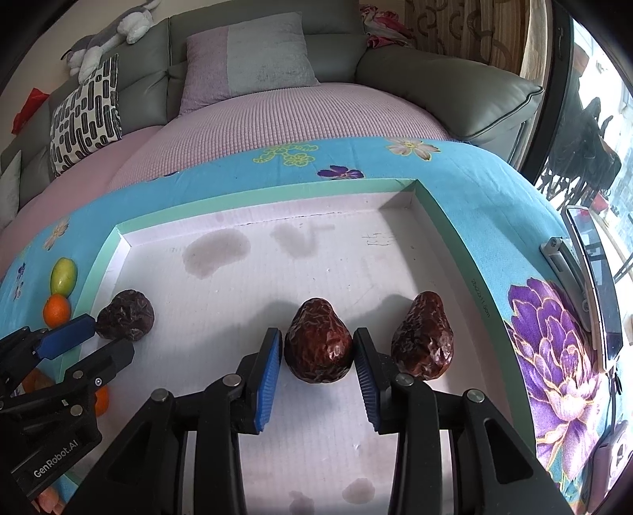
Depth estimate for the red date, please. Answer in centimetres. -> 10.3
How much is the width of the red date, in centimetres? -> 3.2
